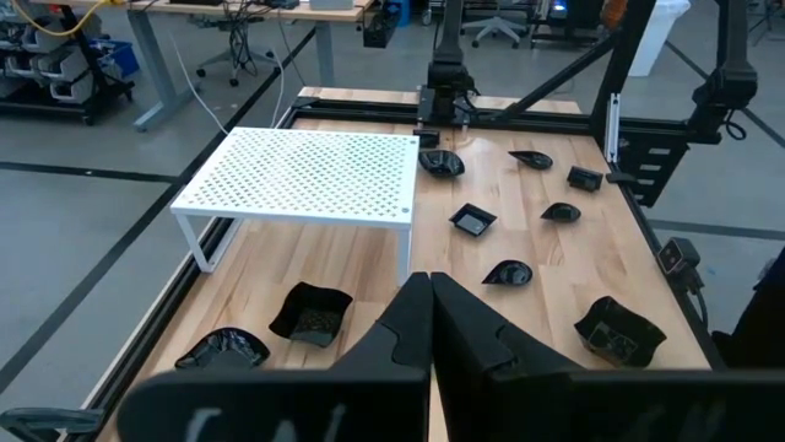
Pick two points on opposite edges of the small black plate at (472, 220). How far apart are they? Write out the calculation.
True size ≈ 6.1 cm
Edge pixels: (456, 212), (487, 227)
Size in the image = sqrt((487 - 456)^2 + (227 - 212)^2) = 34 px
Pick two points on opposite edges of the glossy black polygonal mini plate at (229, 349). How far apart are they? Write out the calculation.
True size ≈ 9.2 cm
Edge pixels: (191, 348), (268, 348)
Size in the image = 268 - 191 = 77 px
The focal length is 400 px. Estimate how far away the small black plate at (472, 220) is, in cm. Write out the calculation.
Distance = focal length * true size / size in the image = 400 * 6.1 / 34 = 71.8 cm
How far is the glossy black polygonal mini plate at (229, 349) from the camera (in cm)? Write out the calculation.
Distance = focal length * true size / size in the image = 400 * 9.2 / 77 = 47.8 cm
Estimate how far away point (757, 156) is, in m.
2.53
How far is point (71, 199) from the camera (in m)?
2.06
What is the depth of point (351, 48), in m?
3.61
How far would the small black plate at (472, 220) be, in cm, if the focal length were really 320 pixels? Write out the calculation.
Distance = focal length * true size / size in the image = 320 * 6.1 / 34 = 57.4 cm
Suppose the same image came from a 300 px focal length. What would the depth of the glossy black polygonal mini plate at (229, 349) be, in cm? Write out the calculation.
Distance = focal length * true size / size in the image = 300 * 9.2 / 77 = 35.8 cm
